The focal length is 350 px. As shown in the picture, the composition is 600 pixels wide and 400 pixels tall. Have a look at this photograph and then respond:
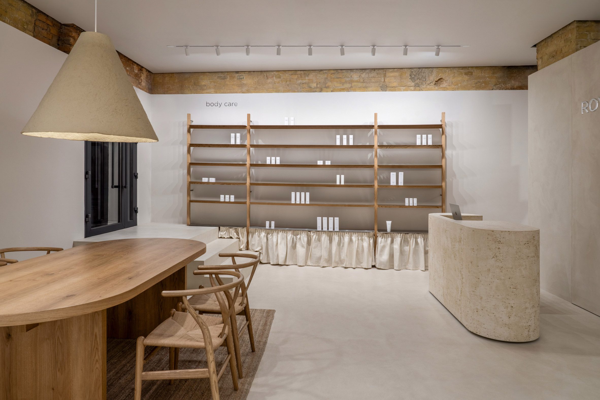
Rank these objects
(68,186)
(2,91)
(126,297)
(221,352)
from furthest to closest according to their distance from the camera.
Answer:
(68,186)
(2,91)
(221,352)
(126,297)

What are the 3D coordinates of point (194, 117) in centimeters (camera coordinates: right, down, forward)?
(-180, -141, 589)

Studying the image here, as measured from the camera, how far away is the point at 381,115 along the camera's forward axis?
5.55 metres

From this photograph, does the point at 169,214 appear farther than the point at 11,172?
Yes

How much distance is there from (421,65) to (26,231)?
559 cm

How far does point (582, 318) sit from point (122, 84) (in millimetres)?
4449

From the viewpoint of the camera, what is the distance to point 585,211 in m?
3.51

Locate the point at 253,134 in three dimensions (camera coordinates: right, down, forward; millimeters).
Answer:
(-775, -1108, 5809)

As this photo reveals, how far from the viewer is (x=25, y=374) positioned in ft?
5.61

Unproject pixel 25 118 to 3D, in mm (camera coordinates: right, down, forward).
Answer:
(-2783, -830, 3500)

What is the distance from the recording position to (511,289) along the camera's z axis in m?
2.74

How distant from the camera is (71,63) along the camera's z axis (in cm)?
218

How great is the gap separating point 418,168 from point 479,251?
2.84m

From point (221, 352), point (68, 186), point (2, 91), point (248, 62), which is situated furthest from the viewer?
point (248, 62)

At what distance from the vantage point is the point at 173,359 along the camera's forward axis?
2.21 m

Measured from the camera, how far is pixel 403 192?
5547mm

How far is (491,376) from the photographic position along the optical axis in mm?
2334

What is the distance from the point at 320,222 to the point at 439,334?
104 inches

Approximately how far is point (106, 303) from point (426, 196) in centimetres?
492

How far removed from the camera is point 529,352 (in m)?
2.67

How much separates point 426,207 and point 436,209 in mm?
257

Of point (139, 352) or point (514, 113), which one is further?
point (514, 113)

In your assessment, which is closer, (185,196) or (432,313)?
(432,313)
